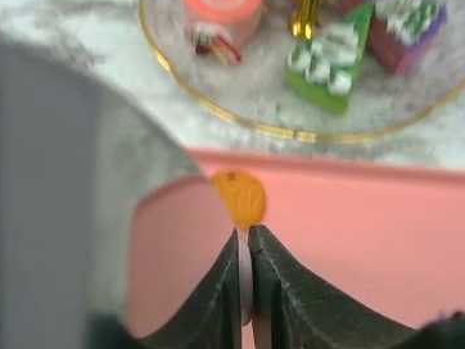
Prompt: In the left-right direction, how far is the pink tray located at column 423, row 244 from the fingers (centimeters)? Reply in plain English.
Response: To line the gripper up with the pink tray located at column 423, row 244, it needs to move 13.9 centimeters right.

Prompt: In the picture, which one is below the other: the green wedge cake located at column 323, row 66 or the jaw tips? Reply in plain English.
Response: In the picture, the jaw tips are below the green wedge cake located at column 323, row 66.

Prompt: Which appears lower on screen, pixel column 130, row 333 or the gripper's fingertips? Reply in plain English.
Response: Pixel column 130, row 333 is lower in the picture.

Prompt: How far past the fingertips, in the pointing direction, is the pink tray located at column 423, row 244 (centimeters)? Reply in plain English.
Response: Depth-wise, along the approach, the pink tray located at column 423, row 244 lies in front of the fingers by 8.0 centimeters.

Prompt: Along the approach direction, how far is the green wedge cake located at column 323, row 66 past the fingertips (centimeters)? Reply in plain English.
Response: In the pointing direction, the distance still to close between the jaws and the green wedge cake located at column 323, row 66 is 17.2 centimeters.

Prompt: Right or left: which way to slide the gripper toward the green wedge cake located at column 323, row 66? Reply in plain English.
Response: The green wedge cake located at column 323, row 66 lies to the gripper's right.

